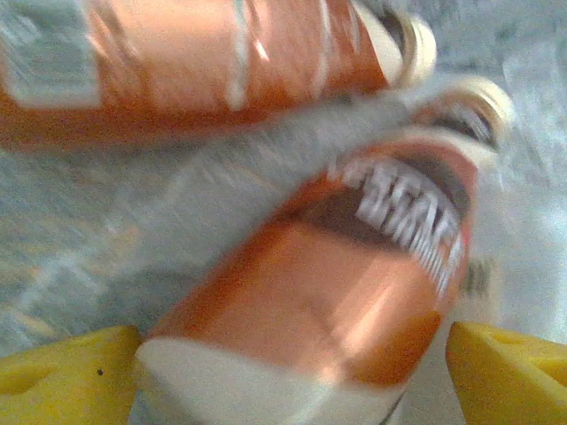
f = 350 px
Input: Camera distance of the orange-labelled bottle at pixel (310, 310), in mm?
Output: Its depth is about 69 mm.
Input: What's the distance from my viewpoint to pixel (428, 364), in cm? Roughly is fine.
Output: Pixel (428, 364) sits about 14 cm away.
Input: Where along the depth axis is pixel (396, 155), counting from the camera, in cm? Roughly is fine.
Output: Estimated at 10 cm.
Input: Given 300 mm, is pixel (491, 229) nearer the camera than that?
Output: Yep
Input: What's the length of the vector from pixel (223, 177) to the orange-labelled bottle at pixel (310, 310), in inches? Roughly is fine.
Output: They're about 3 in apart.
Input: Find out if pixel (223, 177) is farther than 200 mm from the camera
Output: Nope
